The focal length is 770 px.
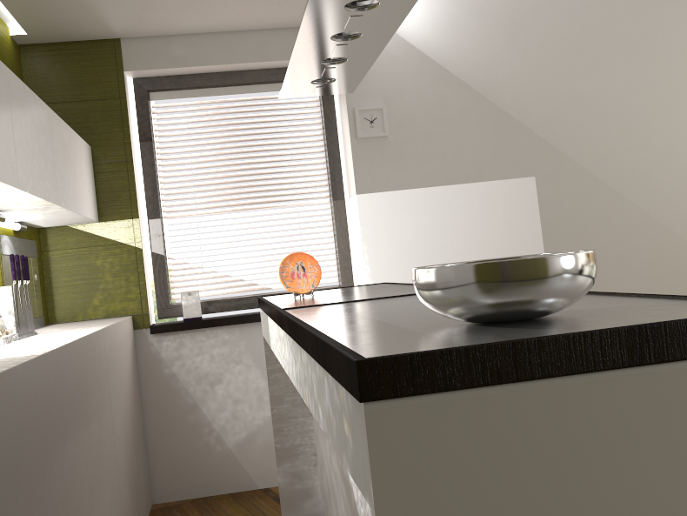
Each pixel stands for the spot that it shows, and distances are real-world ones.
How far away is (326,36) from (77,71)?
2.40m

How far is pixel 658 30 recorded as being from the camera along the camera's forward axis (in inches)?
189

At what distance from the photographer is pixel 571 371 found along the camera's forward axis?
101 centimetres

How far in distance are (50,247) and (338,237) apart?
1.67 m

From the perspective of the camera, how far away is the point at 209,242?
4644 mm

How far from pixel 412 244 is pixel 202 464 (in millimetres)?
1759

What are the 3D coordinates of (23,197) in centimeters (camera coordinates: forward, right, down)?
(292, -122, -23)

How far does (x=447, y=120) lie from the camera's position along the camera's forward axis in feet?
15.0

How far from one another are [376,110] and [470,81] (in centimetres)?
60

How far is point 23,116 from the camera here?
112 inches

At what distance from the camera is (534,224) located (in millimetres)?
4642

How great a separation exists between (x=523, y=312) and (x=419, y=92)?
3.49 meters

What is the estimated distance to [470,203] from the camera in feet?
15.0

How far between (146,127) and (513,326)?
3.76 metres

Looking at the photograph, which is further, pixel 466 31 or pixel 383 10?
pixel 466 31

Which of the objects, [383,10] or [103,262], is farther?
[103,262]

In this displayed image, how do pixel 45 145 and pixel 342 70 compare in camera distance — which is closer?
pixel 342 70

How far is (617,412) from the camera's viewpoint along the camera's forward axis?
1.02 meters

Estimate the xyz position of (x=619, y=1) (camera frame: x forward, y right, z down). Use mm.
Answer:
(4756, 1688, -1569)

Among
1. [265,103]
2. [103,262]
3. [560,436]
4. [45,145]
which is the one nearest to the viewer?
[560,436]

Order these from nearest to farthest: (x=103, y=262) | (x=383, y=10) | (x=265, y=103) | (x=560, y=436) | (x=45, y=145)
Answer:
(x=560, y=436), (x=383, y=10), (x=45, y=145), (x=103, y=262), (x=265, y=103)

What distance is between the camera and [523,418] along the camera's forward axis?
3.27 feet

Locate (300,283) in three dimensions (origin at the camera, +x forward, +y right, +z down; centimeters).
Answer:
(322, -18, 11)
